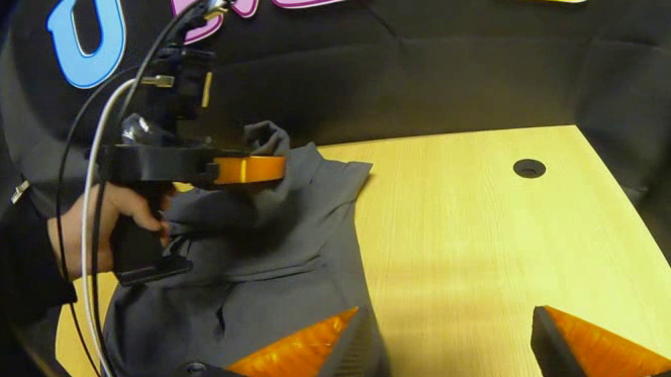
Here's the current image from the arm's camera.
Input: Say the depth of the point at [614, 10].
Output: around 27.3 cm
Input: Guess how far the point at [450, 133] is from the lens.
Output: around 59.5 cm
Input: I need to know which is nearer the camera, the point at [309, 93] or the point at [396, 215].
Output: the point at [396, 215]
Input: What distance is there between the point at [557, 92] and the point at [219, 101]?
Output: around 64.1 cm
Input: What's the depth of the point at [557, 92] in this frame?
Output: around 44.3 cm
